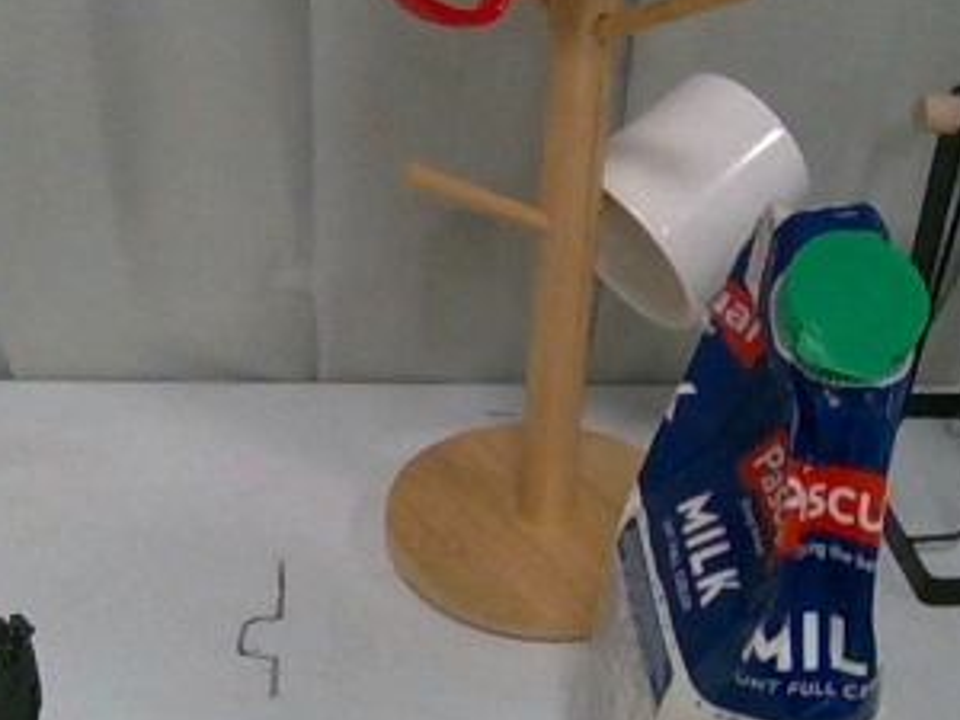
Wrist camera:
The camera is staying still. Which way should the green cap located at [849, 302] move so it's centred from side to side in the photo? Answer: left
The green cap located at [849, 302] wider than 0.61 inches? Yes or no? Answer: yes
